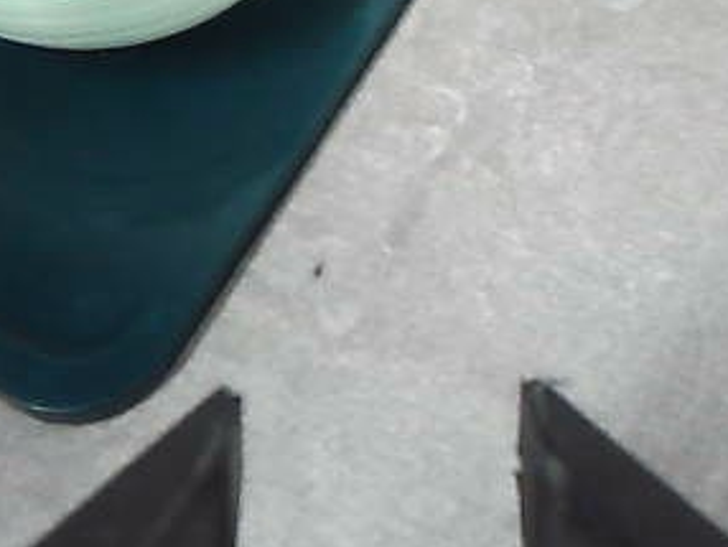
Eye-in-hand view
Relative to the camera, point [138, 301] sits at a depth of 275 millimeters.
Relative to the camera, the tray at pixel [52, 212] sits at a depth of 286 millimeters.
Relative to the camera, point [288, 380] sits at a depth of 271 millimeters.
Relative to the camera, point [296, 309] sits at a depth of 278 millimeters.
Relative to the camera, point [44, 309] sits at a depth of 275 millimeters.
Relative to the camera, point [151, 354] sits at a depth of 266 millimeters.
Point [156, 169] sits 289 millimeters from the camera.
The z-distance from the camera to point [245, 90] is 298 millimeters.
